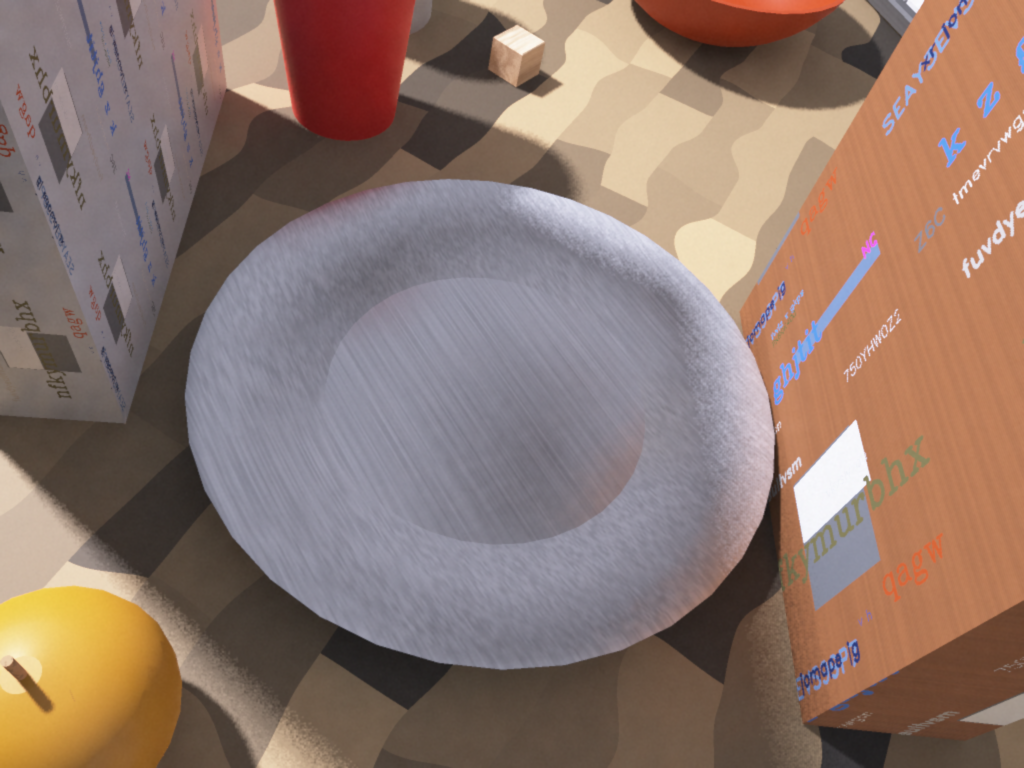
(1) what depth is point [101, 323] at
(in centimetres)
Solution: Depth: 25.7 cm.
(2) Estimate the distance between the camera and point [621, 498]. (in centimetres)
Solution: It's roughly 30.0 cm from the lens.
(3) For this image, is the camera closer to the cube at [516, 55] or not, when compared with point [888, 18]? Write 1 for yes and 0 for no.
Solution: 1
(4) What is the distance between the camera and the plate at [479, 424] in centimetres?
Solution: It's about 31.0 cm away.
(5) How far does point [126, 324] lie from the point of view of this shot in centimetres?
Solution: Roughly 28.2 cm from the viewpoint.
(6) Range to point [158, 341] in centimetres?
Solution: 31.2 cm from the camera.
